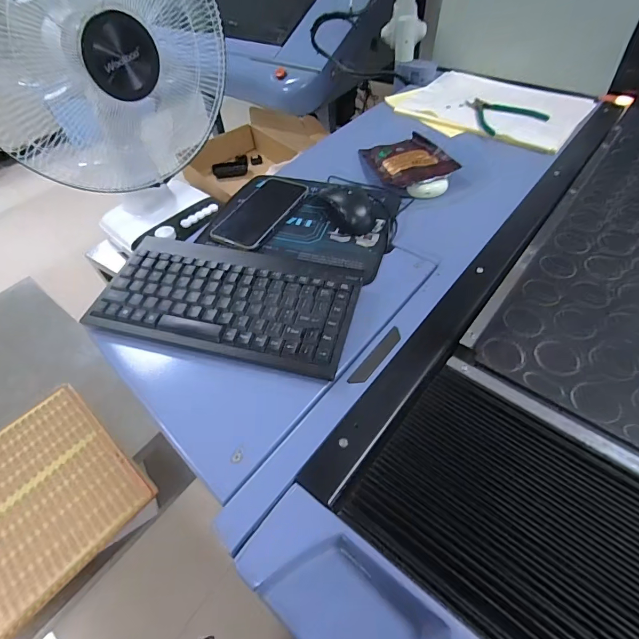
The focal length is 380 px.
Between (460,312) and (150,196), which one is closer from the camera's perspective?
(460,312)

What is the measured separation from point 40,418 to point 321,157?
2.246 feet

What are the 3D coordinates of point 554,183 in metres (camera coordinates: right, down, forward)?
(0.351, -0.203, 0.572)

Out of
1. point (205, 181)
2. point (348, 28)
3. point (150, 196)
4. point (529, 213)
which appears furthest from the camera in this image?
point (348, 28)

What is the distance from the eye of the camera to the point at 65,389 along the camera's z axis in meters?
0.711

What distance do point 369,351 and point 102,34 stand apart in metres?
0.675

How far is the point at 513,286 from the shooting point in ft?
1.483

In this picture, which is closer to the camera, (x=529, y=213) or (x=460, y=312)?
(x=460, y=312)

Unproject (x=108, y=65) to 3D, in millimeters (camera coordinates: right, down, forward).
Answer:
(-354, -425, 643)

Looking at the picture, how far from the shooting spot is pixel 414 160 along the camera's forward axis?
63.6 centimetres

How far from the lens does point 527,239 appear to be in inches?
19.74

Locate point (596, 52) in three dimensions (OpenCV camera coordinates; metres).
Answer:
(0.506, -0.488, 0.701)

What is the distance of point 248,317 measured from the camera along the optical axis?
415 mm

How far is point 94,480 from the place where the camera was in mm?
589

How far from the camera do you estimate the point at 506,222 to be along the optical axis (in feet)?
1.728

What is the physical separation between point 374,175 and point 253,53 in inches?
38.75

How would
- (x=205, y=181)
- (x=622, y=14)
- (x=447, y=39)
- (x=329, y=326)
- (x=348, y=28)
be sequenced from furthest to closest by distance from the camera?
(x=348, y=28)
(x=205, y=181)
(x=447, y=39)
(x=622, y=14)
(x=329, y=326)

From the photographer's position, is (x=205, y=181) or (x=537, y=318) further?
(x=205, y=181)

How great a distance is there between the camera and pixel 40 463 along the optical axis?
2.026 ft

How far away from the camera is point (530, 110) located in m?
0.697

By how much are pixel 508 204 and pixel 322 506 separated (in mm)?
482

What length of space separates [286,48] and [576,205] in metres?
1.186

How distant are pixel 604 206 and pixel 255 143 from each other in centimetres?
101.5
